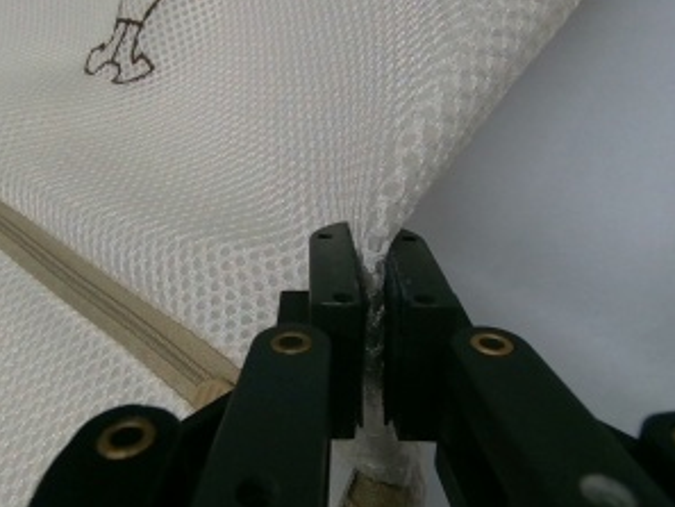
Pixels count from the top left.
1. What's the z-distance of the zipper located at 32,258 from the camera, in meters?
about 0.167 m
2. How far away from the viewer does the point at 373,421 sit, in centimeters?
about 9.2 cm
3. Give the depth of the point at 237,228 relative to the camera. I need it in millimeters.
about 151 mm
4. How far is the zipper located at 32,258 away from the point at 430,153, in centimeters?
about 14.3 cm
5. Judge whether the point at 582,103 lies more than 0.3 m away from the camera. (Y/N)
N
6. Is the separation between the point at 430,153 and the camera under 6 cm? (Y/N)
N
